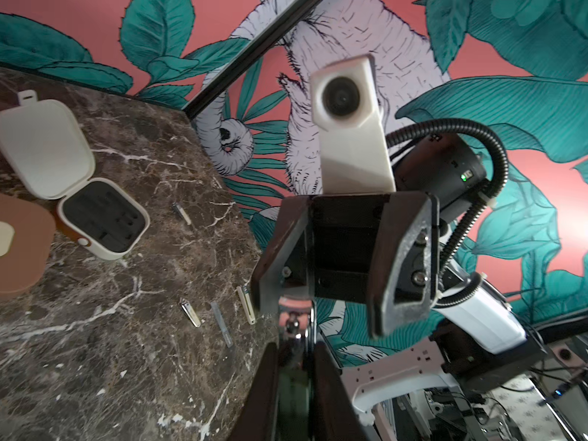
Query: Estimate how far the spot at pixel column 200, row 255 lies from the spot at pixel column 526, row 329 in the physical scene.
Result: 55.6 centimeters
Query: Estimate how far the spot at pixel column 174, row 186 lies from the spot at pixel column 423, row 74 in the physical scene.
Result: 65.7 centimeters
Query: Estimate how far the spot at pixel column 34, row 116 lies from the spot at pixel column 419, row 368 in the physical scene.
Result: 64.6 centimeters
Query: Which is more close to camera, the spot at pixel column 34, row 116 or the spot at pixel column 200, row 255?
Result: the spot at pixel column 34, row 116
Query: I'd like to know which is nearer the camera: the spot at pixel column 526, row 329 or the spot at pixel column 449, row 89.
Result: the spot at pixel column 526, row 329
